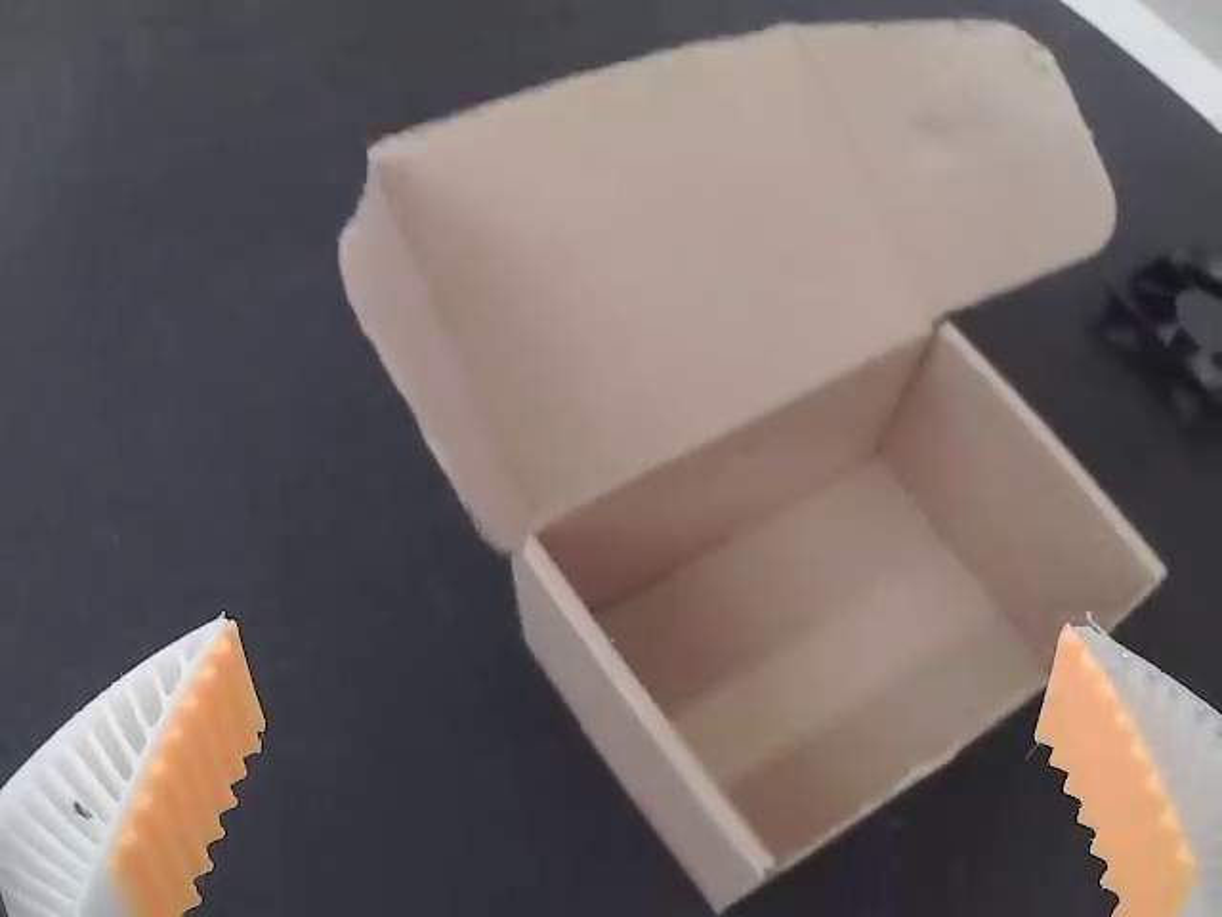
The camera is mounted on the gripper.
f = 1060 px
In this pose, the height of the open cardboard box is eighteen centimetres.
